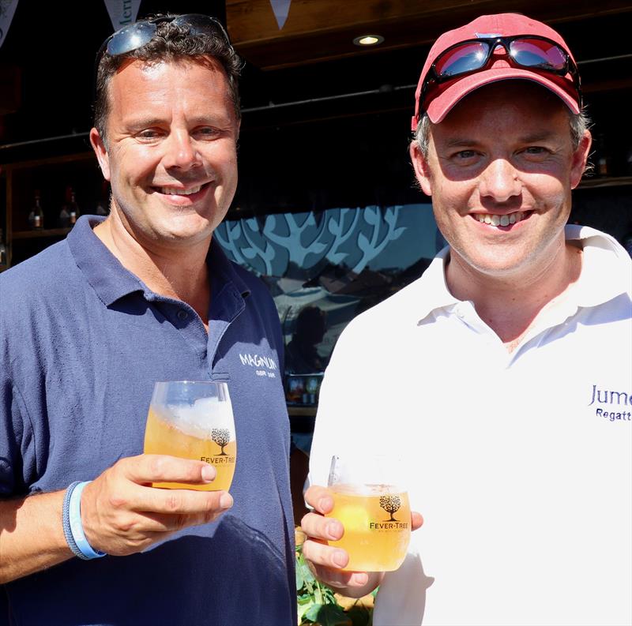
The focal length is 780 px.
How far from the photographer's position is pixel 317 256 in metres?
4.97

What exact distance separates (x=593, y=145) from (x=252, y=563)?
3.41 meters

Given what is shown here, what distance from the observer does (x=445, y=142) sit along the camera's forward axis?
1.83 m

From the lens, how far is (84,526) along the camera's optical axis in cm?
145

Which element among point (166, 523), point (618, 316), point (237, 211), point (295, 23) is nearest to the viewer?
point (166, 523)

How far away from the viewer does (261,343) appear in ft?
6.81

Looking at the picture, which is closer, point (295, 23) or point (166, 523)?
point (166, 523)

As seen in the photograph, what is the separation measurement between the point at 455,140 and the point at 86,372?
99 cm

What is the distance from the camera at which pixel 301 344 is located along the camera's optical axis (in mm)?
4957

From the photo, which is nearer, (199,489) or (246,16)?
(199,489)

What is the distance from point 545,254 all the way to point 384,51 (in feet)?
8.50

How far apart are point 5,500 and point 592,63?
3.67 meters

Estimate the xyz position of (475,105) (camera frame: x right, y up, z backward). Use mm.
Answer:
(367, 479, -1798)

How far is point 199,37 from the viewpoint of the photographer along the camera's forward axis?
191 cm

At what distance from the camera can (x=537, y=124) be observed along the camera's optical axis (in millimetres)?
1795

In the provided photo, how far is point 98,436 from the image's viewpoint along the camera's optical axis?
164 centimetres

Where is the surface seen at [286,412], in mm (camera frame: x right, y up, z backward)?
(-79, -265, -2072)

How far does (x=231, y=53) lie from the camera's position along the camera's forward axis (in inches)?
78.4

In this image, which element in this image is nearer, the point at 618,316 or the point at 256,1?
the point at 618,316

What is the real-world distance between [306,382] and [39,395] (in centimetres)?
329

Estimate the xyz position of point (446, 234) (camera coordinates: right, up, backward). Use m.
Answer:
(0.31, 0.19, -1.87)

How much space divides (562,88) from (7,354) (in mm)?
1351

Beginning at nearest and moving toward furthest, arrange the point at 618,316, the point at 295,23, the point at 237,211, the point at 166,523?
1. the point at 166,523
2. the point at 618,316
3. the point at 295,23
4. the point at 237,211
